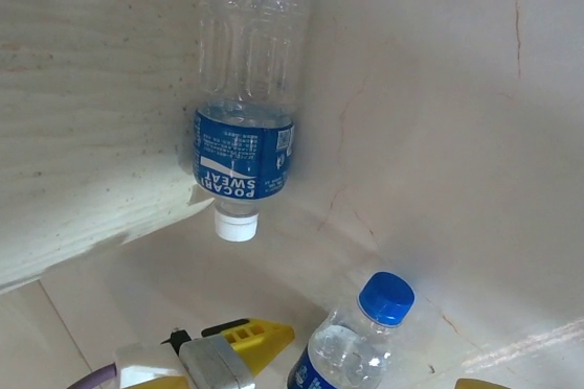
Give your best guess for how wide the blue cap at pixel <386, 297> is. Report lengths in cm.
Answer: 2.9
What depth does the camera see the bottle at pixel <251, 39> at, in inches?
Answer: 8.5
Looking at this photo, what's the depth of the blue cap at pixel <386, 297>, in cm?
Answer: 24.0
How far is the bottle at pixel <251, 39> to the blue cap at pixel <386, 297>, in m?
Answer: 0.160
